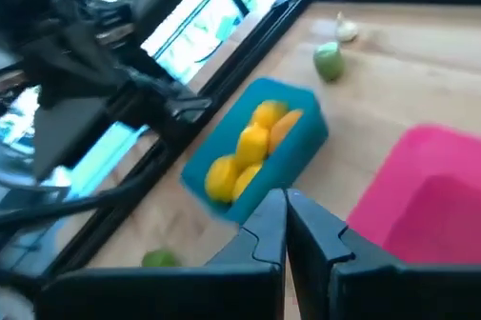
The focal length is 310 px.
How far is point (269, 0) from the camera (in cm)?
68.1
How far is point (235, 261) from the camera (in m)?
0.06
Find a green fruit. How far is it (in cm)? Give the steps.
Position in the image: (329, 63)
Edges: (323, 45), (334, 79)
Span in the image = √((334 - 323)² + (79 - 45)²) = 36 px
Real span ≈ 5.2 cm
Depth = focal length · real span / span in the image = 310 · 5.2 / 36 = 44.8 cm
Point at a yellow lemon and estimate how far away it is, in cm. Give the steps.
Position in the image: (250, 171)
Edges: (232, 195), (256, 163)
Span in the image = √((256 - 232)² + (195 - 163)²) = 40 px
Real span ≈ 4.8 cm
Depth = focal length · real span / span in the image = 310 · 4.8 / 40 = 37.2 cm
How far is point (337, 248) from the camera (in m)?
0.07
